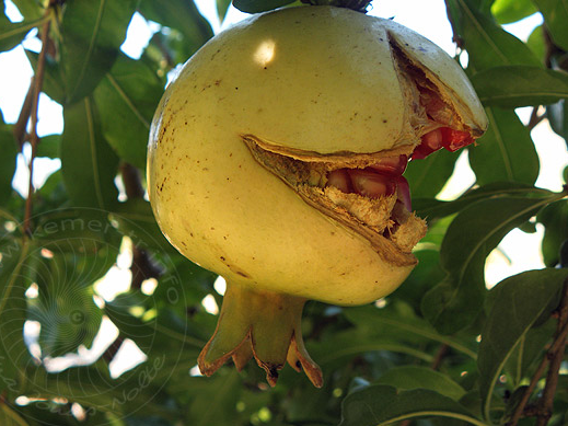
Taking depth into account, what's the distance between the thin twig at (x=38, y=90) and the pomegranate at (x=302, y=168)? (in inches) 6.2 in
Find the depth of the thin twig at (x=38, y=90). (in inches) 14.3 in
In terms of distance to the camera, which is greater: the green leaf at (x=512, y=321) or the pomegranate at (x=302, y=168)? the green leaf
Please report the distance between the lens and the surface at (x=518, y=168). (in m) 0.366 m
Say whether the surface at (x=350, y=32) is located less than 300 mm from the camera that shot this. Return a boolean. true
